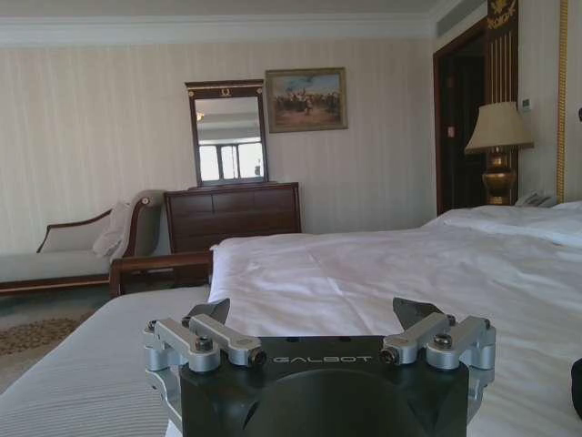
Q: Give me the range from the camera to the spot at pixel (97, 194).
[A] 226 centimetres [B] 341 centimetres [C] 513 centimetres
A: B
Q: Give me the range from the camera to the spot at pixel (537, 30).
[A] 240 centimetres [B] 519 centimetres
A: A
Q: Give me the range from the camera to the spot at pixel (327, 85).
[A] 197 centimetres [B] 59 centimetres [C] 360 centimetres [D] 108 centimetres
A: C
